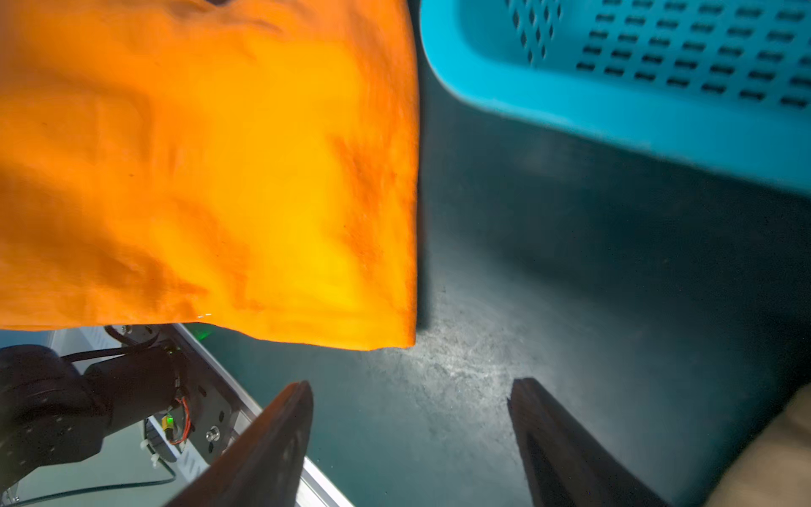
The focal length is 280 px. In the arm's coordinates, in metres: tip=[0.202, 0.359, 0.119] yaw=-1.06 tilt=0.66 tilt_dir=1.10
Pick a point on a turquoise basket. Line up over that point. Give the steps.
Turquoise basket: at (677, 80)
Spot straight below the gripper: (474, 339)
Error right in the picture ≈ 0.113 m
Error up in the picture ≈ 0.142 m
Picture right, in the arm's axes = (cos(yaw), sin(yaw)) = (cos(-1.06), sin(-1.06)) = (0.489, -0.872)
Picture up, in the arm's axes = (-sin(yaw), cos(yaw)) = (0.872, 0.489)
Move = error right × picture right + error up × picture up = 0.113 × (0.489, -0.872) + 0.142 × (0.872, 0.489) = (0.179, -0.029) m
Goal = tip + move = (0.202, 0.359) + (0.179, -0.029) = (0.381, 0.330) m
Length of the move = √(0.179² + (-0.029)²) = 0.181 m
Lined up already (within 0.02 m)? 0.181 ≥ 0.02, so no
